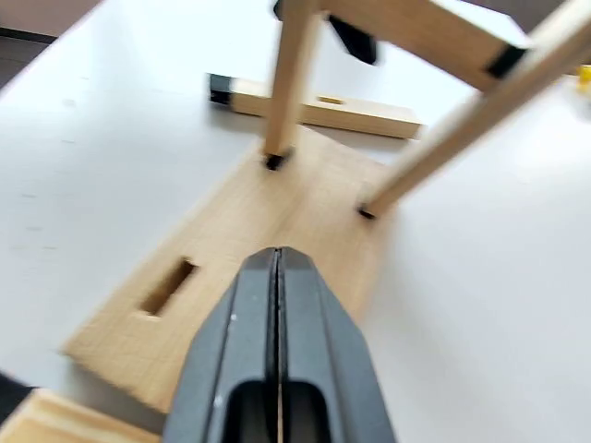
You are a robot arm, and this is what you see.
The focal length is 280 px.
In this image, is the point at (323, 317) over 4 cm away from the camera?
yes
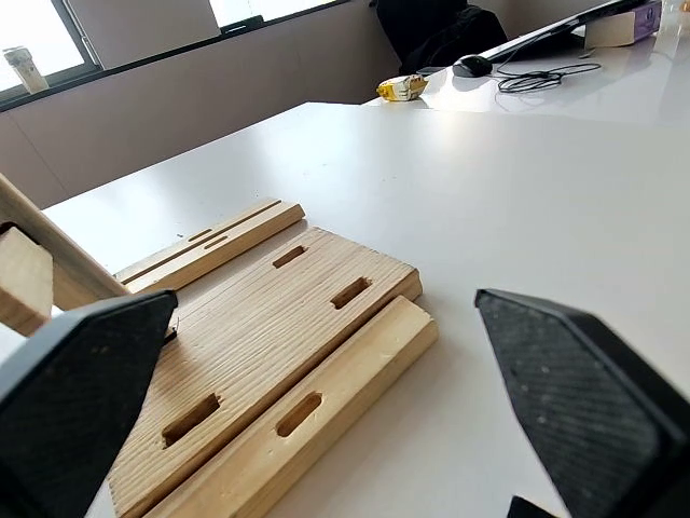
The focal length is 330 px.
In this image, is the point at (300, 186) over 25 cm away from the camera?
yes
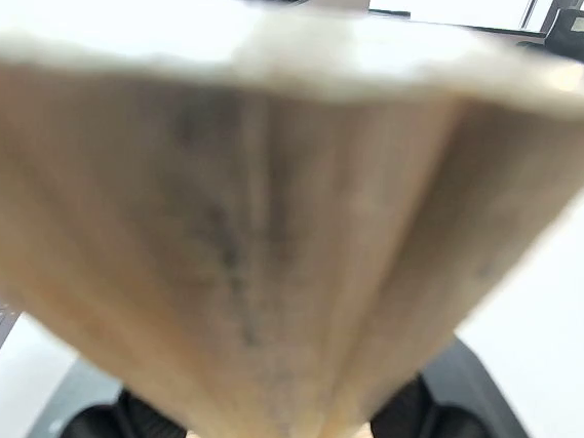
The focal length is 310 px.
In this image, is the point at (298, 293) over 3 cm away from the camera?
yes
